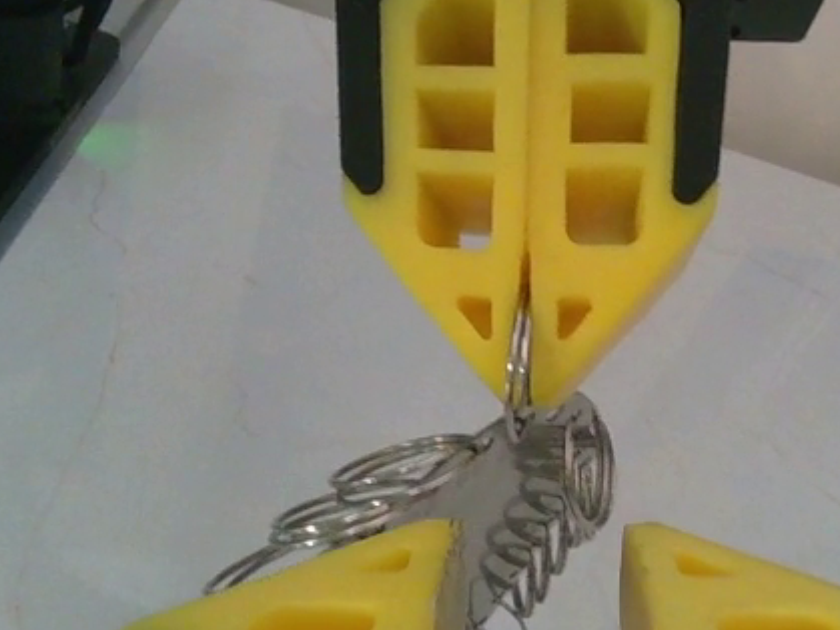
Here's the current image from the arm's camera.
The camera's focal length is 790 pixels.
For the fingertips to be even with the coiled spring at (534, 528), the arm must advance 0.6 inches.
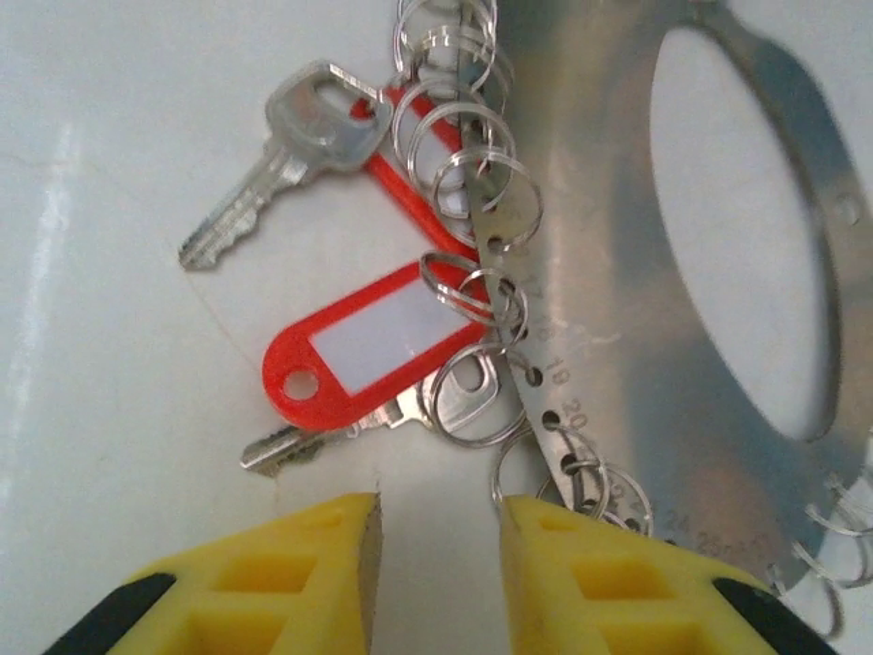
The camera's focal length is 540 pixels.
For the fingertips to be even with the red tag at (370, 343), the arm must advance 0.8 inches.
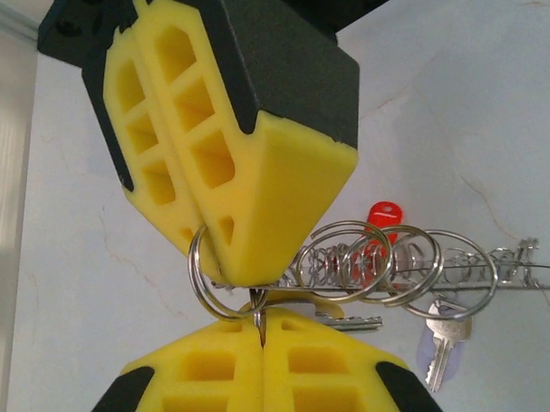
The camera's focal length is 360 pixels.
For the fingertips to be even with the keys at (439, 335), the arm must advance 3.5 inches.
